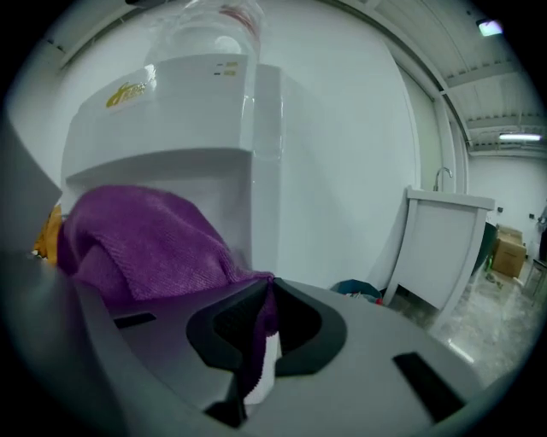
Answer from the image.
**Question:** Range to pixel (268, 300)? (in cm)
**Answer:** Somewhere near 10.2cm.

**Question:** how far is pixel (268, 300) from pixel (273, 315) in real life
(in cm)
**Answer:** The distance is about 1.6cm.

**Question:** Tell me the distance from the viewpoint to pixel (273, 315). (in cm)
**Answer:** Close to 9.9cm.

